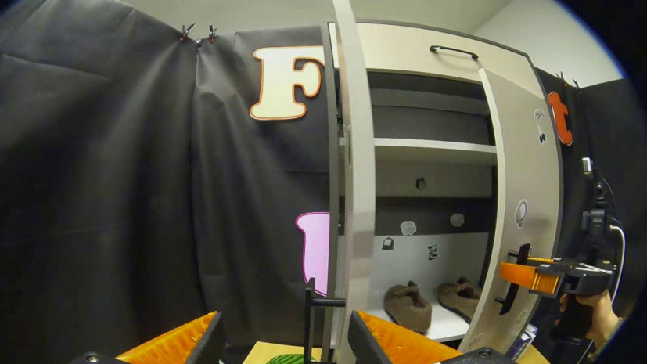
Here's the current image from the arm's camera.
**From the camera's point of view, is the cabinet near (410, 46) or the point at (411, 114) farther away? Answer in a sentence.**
The point at (411, 114) is deeper.

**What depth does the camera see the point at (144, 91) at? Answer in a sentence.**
It's 48.0 cm away.

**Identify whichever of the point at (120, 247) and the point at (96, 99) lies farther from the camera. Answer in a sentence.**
The point at (120, 247) is further.

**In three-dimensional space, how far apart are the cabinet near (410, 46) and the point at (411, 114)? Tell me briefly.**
Approximately 29.5 cm.

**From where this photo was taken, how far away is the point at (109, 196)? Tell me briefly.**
39.4 cm, roughly.

